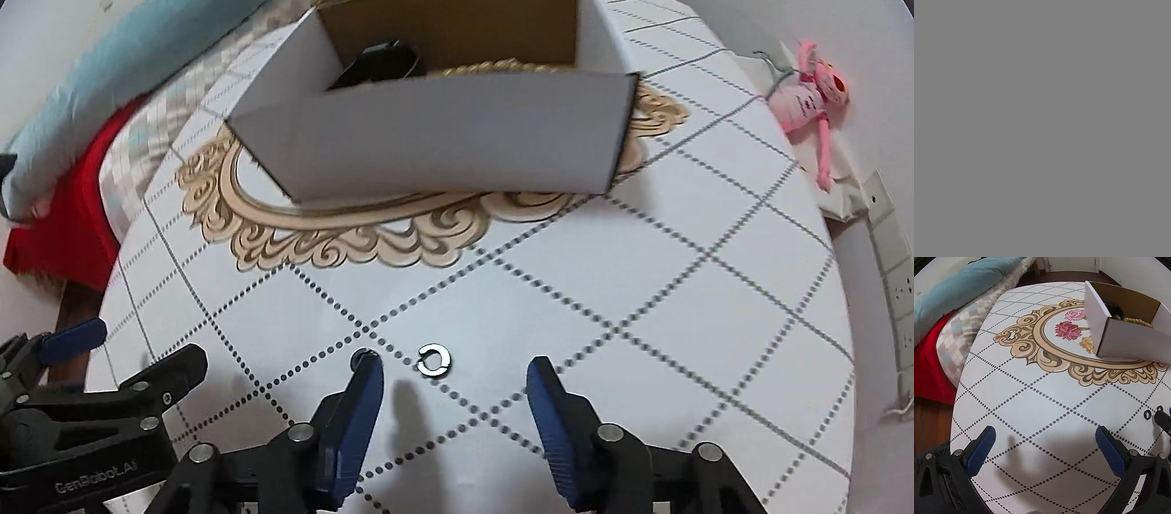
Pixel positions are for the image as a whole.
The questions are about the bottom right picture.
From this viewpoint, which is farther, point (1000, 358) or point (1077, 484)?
point (1000, 358)

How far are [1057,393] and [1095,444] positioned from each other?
0.08 m

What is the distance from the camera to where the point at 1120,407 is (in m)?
0.13

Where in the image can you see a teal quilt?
(945, 296)

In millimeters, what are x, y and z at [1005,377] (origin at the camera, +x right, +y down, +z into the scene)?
(-53, -12, 170)

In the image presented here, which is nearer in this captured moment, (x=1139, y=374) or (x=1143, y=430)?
(x=1143, y=430)

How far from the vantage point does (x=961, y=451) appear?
0.204 feet

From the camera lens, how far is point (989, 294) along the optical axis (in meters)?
0.31

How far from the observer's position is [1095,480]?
101 mm

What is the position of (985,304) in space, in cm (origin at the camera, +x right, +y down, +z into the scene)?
(-18.3, -26.4, 29.3)

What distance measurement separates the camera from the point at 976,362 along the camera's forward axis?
193 millimetres

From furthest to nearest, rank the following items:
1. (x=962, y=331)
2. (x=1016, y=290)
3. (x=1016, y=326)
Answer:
(x=1016, y=290) > (x=962, y=331) > (x=1016, y=326)

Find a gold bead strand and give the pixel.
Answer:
(1139,322)

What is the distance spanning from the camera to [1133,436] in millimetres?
111

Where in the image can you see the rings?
[1147,414]

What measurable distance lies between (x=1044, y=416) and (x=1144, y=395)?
14.3cm

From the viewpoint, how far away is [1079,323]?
18.9cm

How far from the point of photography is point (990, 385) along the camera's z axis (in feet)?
0.56

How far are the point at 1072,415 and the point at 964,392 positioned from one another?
0.563ft

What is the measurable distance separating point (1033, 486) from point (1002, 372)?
6.40 inches
